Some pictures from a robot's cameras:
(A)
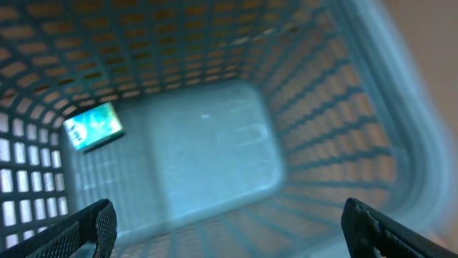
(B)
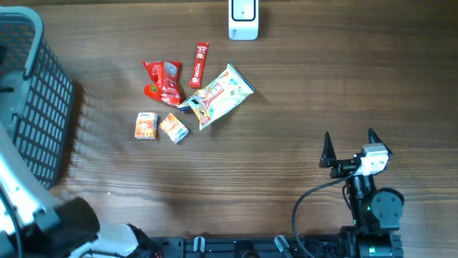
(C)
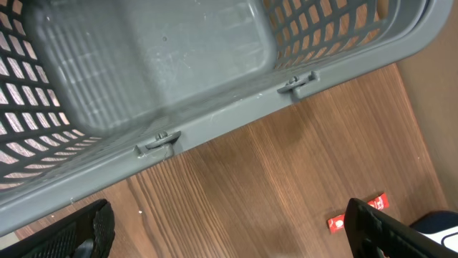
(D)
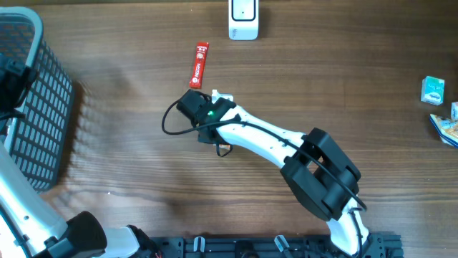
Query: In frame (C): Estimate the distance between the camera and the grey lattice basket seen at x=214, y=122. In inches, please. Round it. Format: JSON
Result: {"value_in": 6}
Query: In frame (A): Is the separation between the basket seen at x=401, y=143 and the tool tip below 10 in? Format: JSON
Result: {"value": true}
